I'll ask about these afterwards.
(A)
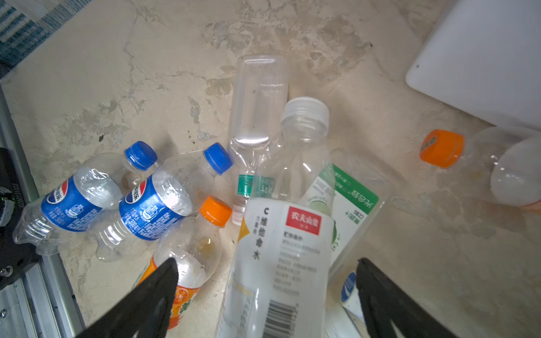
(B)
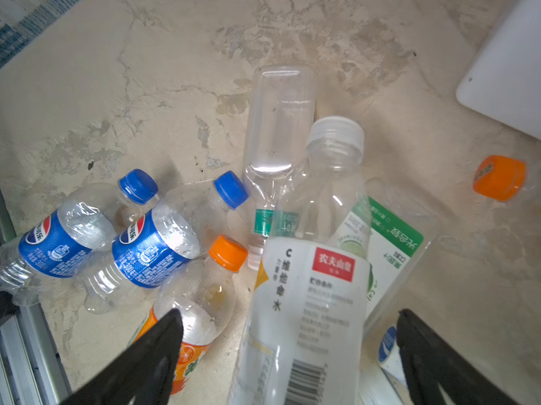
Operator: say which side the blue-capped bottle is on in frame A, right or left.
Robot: left
